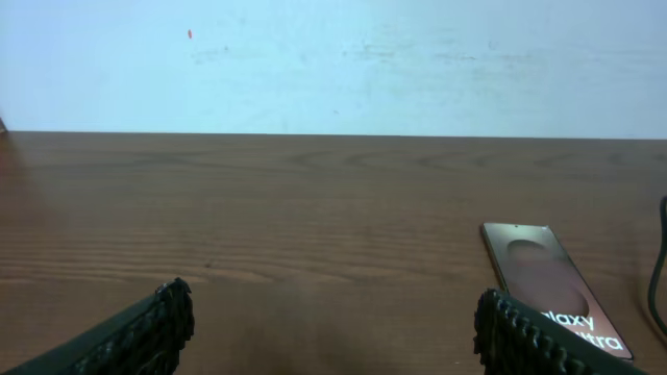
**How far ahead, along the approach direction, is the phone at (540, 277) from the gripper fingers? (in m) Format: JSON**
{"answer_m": 0.189}

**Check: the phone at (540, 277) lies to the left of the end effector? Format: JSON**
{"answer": false}

